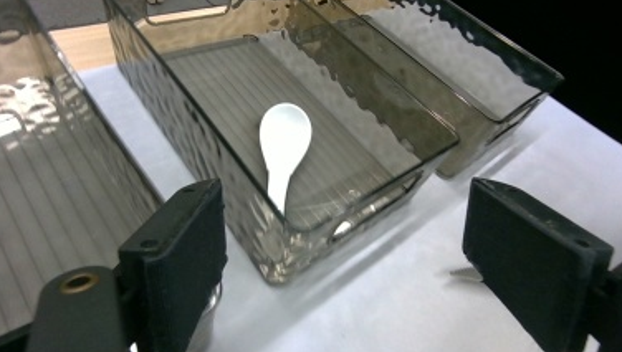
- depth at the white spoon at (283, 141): 11.5 in
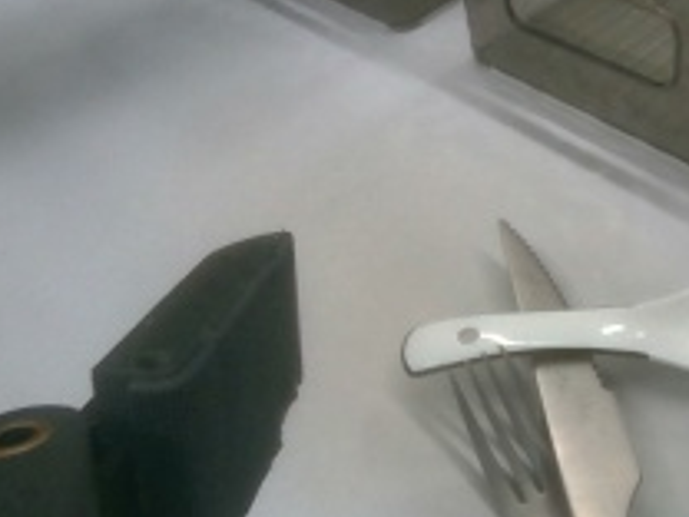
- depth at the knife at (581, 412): 7.4 in
